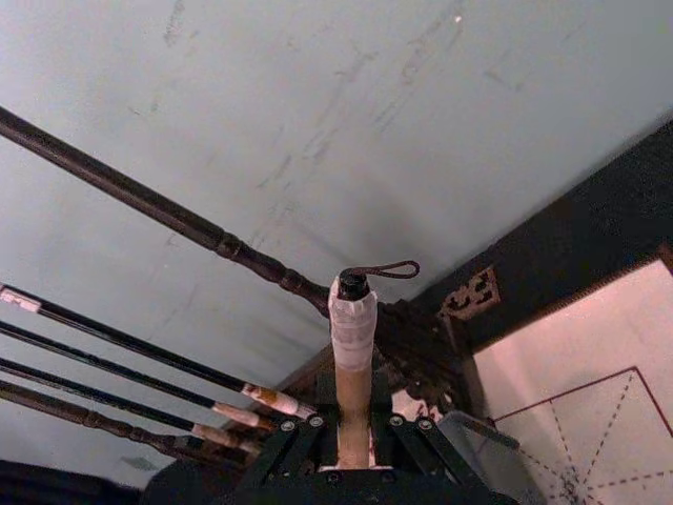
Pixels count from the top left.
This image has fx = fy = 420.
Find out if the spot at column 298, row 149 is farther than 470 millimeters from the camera No.
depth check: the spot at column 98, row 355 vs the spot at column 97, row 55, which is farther spot at column 98, row 355
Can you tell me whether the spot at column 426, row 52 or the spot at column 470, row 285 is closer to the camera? spot at column 426, row 52
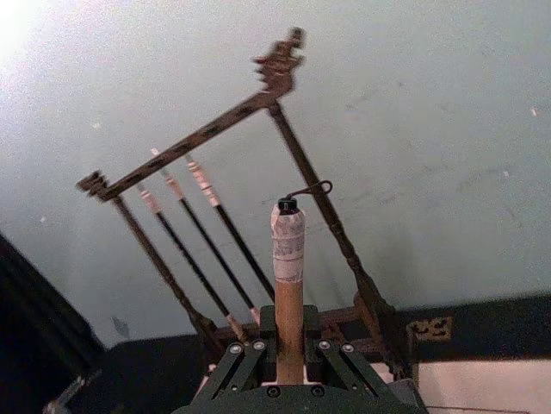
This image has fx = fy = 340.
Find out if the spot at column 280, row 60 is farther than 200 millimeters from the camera Yes.
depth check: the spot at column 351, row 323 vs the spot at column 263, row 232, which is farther spot at column 263, row 232
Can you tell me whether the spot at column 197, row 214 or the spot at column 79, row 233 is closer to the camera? spot at column 197, row 214
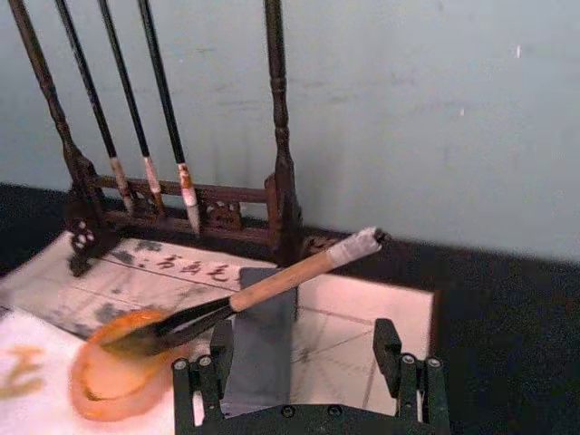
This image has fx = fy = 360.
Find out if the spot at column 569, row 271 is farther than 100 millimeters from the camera Yes.
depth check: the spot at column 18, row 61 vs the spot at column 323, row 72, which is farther spot at column 18, row 61
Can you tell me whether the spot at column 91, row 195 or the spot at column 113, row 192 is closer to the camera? spot at column 91, row 195
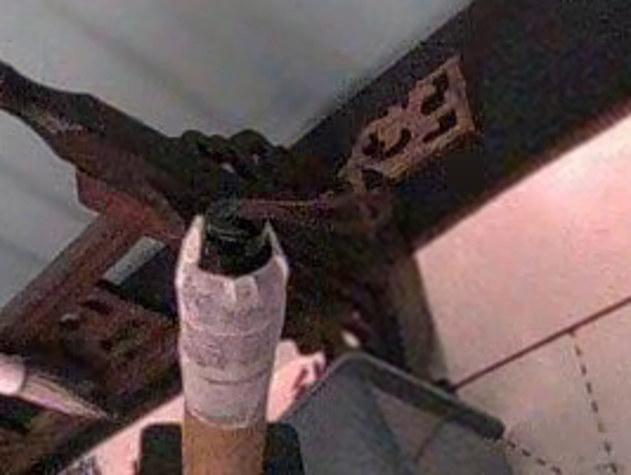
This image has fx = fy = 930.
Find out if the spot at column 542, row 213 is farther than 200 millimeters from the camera Yes.
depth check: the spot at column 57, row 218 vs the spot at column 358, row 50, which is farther spot at column 57, row 218
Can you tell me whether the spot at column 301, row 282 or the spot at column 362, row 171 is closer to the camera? spot at column 301, row 282
